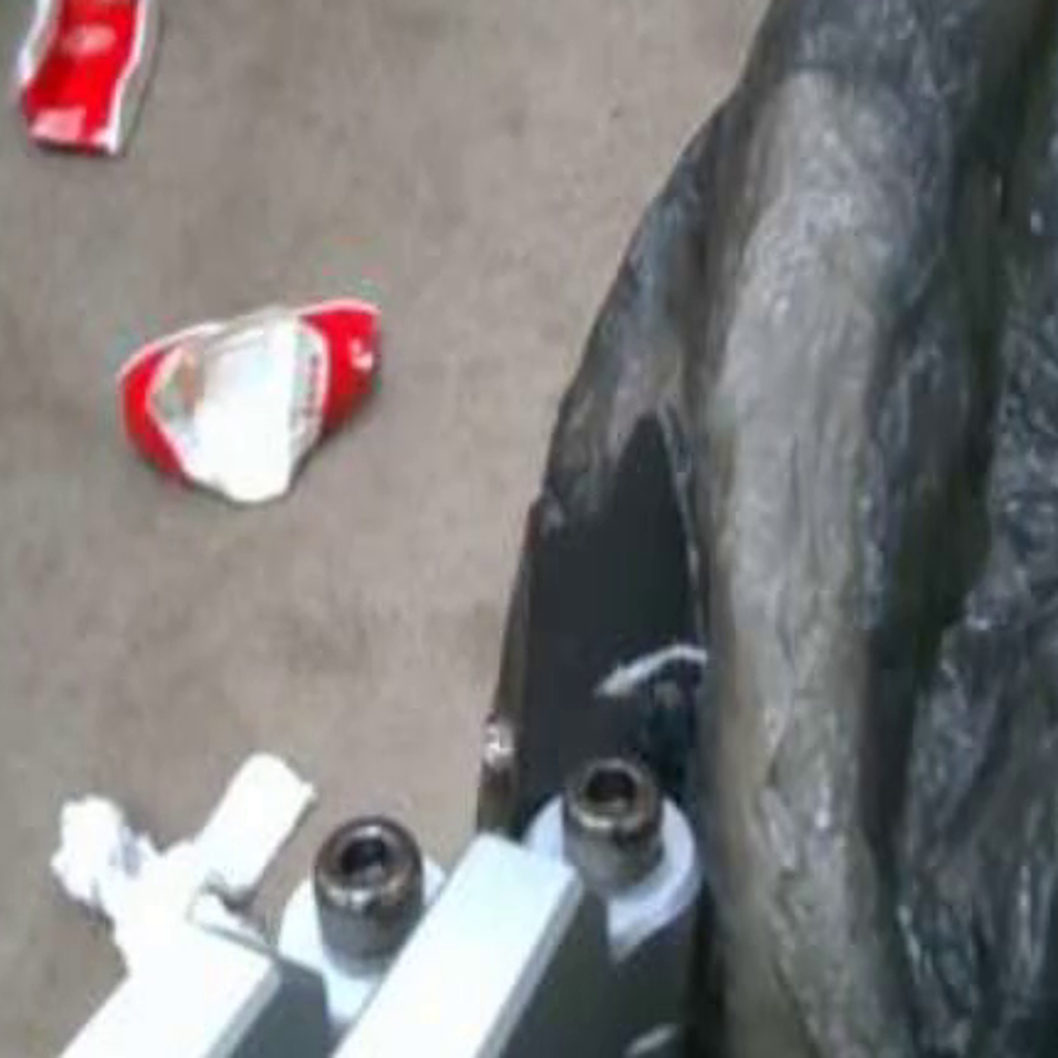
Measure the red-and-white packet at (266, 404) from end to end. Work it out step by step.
Physical size ~ 14.6 cm
Edges: (123, 422), (367, 392)
Size in pixels = sqrt((367 - 123)**2 + (422 - 392)**2) = 246 px
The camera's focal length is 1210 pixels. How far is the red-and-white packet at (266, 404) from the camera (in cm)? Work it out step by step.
Distance = focal length * physical size / size in pixels = 1210 * 14.6 / 246 = 71.8 cm
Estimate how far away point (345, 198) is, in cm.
86.5
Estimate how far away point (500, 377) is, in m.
0.755
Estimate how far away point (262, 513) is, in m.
0.701
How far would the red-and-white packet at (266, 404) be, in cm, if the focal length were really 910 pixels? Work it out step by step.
Distance = focal length * physical size / size in pixels = 910 * 14.6 / 246 = 54.0 cm
